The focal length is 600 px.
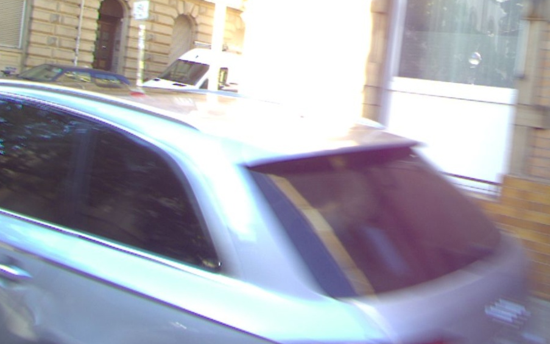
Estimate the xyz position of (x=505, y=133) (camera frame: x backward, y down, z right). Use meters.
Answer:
(-5.15, -0.33, 2.07)

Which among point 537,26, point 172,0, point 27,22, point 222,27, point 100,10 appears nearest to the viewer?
point 537,26

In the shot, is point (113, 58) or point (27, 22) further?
point (113, 58)

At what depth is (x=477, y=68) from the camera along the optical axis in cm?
567

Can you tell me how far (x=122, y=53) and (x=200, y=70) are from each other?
9.99 feet

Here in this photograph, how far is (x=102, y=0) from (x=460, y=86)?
1718cm

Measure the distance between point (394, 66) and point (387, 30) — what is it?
372 millimetres

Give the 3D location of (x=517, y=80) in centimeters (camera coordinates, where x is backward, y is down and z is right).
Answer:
(-533, -82, 227)

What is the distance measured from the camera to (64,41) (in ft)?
64.8

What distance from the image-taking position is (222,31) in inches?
972

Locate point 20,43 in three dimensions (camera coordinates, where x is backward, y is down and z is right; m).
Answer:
(-19.15, -3.75, -7.45)

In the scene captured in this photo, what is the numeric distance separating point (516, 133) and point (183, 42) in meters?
20.2

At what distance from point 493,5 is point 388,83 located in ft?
4.15

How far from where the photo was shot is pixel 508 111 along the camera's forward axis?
16.8 feet

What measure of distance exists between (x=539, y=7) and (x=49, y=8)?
1743cm

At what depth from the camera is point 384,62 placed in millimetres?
5784

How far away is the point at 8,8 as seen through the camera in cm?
1872

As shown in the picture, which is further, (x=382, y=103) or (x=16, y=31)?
(x=16, y=31)

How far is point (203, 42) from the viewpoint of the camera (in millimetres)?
24047

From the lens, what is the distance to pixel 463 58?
5.77 m

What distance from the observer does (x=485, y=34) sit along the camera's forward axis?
5598 millimetres

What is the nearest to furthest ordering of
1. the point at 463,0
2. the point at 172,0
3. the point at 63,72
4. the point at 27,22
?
1. the point at 463,0
2. the point at 63,72
3. the point at 27,22
4. the point at 172,0

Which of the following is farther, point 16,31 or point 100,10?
point 100,10
